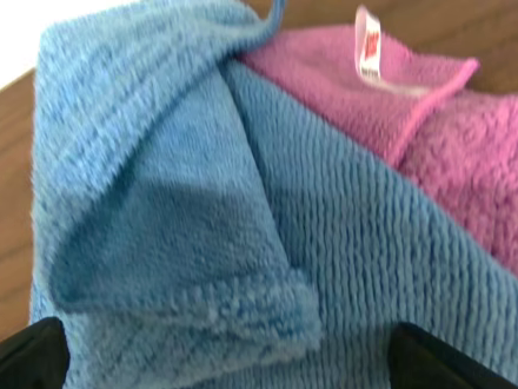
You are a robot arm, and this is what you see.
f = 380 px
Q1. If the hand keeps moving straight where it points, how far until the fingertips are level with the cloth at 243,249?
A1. 1.3 cm from the fingertips.

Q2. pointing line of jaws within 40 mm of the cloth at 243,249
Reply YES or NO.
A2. YES

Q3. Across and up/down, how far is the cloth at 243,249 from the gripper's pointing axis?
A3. Move 0.5 cm to the right and 2.2 cm up.

